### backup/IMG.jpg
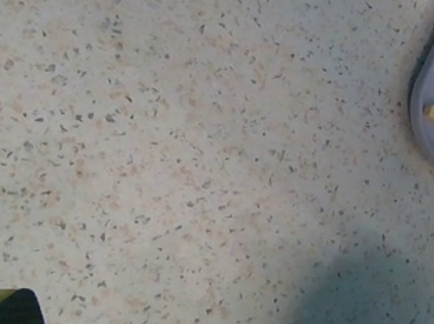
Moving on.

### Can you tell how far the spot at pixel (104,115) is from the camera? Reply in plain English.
Depth: 9.1 in.

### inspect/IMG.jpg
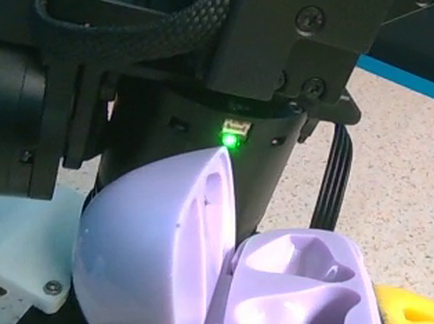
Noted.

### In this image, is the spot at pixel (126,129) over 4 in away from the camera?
Yes

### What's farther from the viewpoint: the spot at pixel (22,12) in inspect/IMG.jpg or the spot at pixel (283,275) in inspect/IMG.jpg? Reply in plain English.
It would be the spot at pixel (22,12) in inspect/IMG.jpg.

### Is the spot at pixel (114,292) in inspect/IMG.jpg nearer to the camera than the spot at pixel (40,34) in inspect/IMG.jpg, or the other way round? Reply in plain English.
Should be the spot at pixel (114,292) in inspect/IMG.jpg.

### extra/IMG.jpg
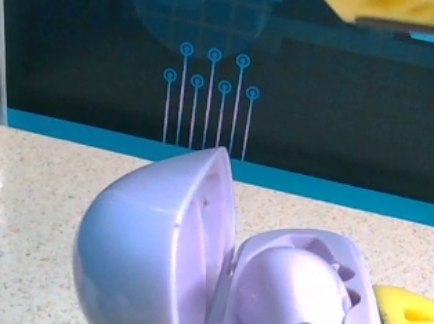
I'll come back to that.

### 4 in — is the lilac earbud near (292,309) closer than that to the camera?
Yes

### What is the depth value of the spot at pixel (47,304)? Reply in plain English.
It's roughly 18.0 in from the lens.

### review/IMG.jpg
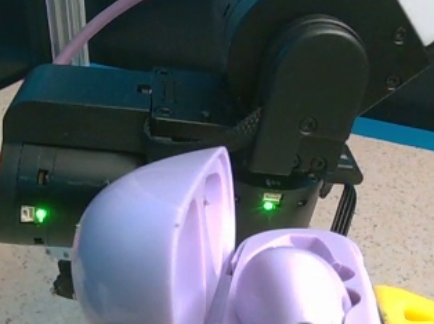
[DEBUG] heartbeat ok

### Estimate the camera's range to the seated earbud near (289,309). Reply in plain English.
Estimated at 2.3 in.

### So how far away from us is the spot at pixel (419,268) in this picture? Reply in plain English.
Estimated at 17.9 in.

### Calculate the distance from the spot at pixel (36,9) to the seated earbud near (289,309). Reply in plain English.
31.7 in or so.

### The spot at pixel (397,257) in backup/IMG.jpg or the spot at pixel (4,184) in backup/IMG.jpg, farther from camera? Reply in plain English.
the spot at pixel (397,257) in backup/IMG.jpg

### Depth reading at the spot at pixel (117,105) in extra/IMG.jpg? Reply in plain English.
Approximately 29.3 in.

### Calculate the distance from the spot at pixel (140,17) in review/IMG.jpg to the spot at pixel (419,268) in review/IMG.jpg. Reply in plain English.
It comes to 21.1 in.

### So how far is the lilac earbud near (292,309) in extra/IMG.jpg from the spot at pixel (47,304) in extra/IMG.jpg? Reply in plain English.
17.0 in or so.

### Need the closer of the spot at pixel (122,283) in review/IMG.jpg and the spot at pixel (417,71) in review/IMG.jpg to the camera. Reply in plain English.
the spot at pixel (122,283) in review/IMG.jpg

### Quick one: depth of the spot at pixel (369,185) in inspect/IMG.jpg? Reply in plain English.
18.4 in from the camera.

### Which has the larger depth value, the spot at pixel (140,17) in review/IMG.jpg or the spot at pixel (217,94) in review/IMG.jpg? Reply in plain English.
The spot at pixel (140,17) in review/IMG.jpg is farther.

